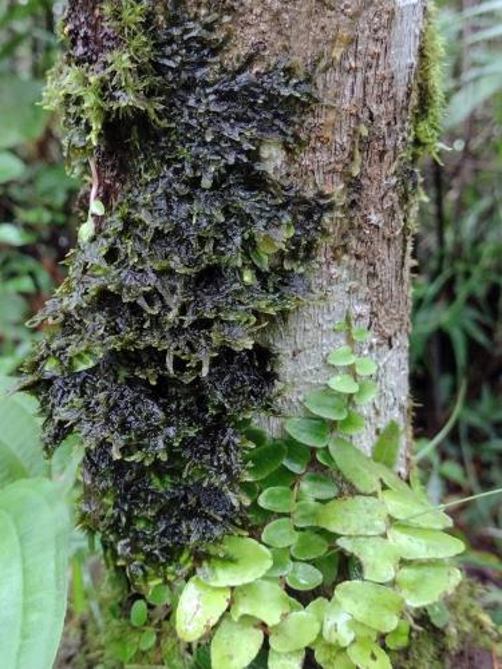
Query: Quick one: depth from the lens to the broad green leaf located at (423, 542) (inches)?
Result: 14.6 in
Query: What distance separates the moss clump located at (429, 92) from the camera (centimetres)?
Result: 40.5 cm
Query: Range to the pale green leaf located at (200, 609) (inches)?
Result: 14.1 in
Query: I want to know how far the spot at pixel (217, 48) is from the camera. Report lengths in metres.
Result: 0.355 m
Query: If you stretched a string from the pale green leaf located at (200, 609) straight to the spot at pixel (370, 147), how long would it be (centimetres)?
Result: 19.3 cm
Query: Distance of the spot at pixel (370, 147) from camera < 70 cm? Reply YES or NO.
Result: YES
